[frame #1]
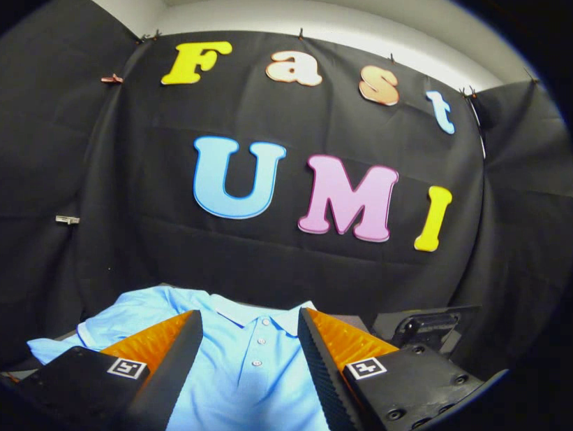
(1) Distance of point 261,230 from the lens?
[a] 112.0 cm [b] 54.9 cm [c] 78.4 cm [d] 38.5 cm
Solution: [c]
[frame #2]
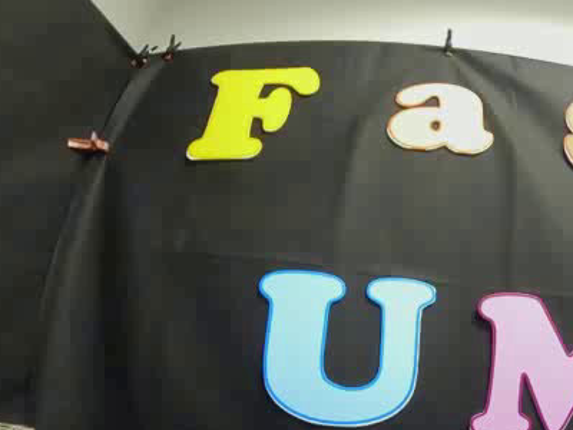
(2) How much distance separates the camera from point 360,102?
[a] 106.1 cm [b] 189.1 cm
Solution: [a]
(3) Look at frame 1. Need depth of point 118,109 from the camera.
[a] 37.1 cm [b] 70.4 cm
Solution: [b]
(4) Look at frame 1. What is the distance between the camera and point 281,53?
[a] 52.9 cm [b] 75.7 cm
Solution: [b]
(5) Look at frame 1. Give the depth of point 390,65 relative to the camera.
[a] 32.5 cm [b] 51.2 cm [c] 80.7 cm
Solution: [c]
